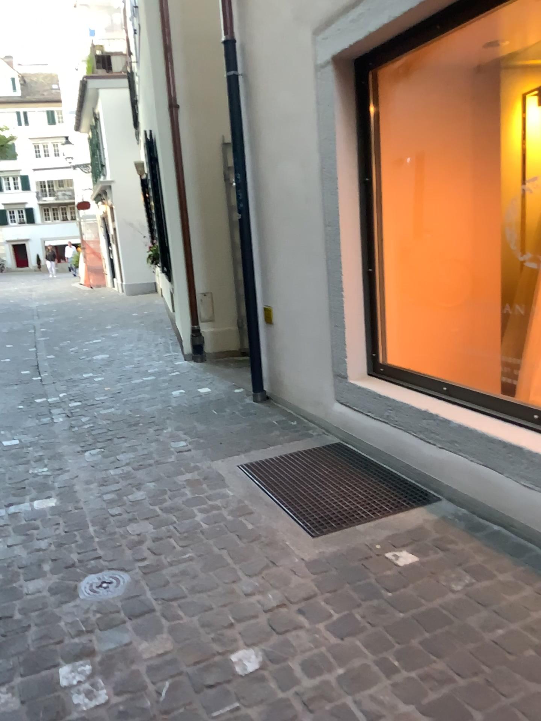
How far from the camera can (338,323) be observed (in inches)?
133

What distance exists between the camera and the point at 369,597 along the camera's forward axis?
6.60 feet

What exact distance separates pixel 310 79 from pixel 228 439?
2135mm

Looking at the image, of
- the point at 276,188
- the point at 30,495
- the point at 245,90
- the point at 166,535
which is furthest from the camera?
the point at 245,90

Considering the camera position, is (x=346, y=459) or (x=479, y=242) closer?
(x=346, y=459)

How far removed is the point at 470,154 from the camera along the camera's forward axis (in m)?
3.41

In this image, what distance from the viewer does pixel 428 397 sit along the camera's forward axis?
2855mm

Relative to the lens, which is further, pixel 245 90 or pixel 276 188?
pixel 245 90

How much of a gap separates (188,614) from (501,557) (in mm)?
1126

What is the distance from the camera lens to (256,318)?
14.4 feet

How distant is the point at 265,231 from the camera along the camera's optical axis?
410cm

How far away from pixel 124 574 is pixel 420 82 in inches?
111

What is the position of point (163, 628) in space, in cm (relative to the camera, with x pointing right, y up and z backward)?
(-34, -89, -193)

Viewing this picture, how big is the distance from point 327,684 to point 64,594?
3.38ft

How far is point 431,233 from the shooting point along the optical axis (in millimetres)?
3406

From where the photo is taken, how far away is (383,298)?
11.0ft

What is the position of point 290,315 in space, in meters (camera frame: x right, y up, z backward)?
(0.14, 0.24, -3.94)

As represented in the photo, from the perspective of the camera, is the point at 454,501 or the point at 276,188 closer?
the point at 454,501

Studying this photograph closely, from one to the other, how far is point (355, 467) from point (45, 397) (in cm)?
297

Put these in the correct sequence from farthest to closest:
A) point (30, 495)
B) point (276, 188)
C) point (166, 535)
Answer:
1. point (276, 188)
2. point (30, 495)
3. point (166, 535)

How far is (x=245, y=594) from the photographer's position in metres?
2.09

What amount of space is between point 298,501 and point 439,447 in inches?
27.0

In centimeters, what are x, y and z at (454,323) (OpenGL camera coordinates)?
(110, 17, -356)
